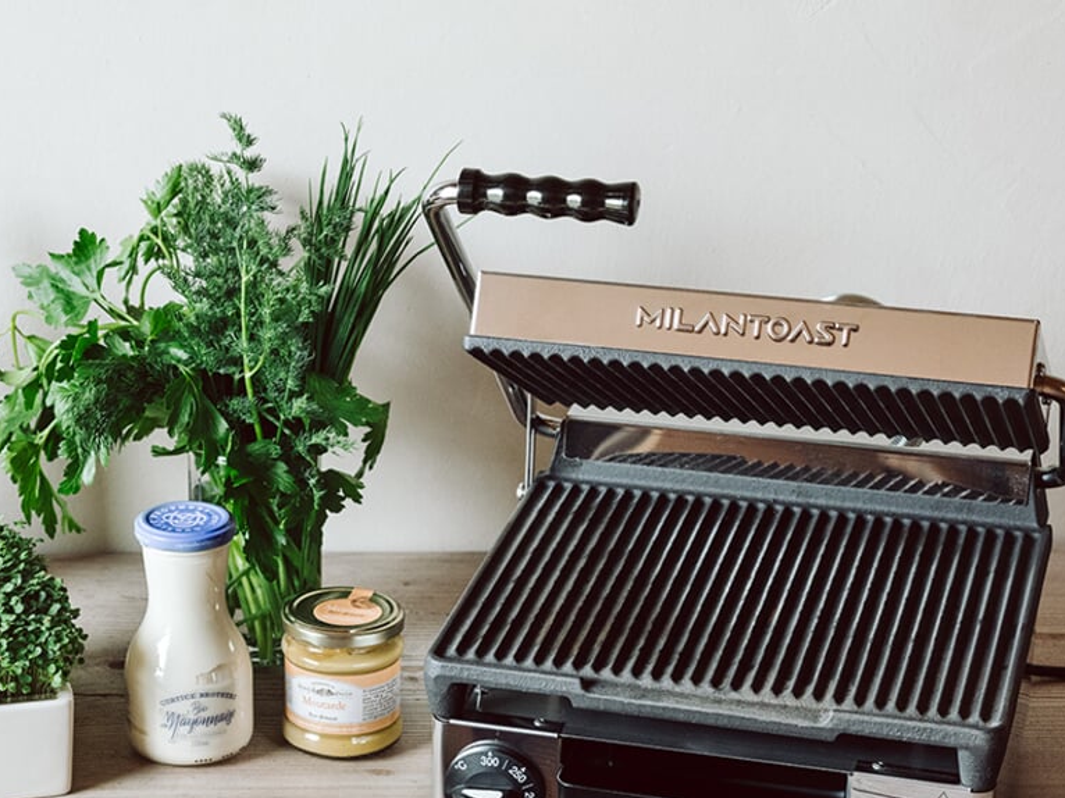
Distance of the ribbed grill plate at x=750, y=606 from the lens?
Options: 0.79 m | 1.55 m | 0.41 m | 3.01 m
1.55 m
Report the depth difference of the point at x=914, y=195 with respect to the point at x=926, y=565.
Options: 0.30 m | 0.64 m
0.30 m
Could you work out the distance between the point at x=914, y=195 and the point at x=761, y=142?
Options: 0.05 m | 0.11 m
0.11 m
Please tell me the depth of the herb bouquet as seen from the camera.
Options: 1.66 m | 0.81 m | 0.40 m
1.66 m
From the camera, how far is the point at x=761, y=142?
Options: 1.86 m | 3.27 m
1.86 m
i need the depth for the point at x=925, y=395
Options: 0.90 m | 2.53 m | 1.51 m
1.51 m
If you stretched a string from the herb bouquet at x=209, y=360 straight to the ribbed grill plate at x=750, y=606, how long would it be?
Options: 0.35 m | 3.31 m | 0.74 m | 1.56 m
0.35 m
